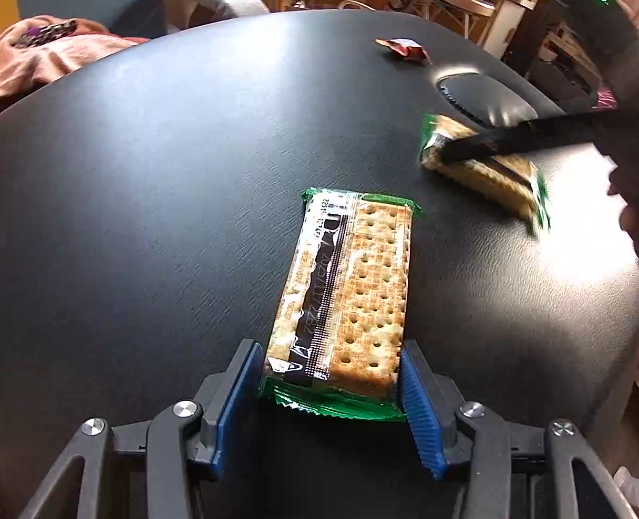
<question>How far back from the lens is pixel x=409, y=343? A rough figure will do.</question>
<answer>0.11 metres.</answer>
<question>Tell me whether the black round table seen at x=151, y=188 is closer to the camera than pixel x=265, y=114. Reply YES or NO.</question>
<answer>YES.</answer>
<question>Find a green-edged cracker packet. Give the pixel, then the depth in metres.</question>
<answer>x=345, y=299, 0.12 metres</answer>
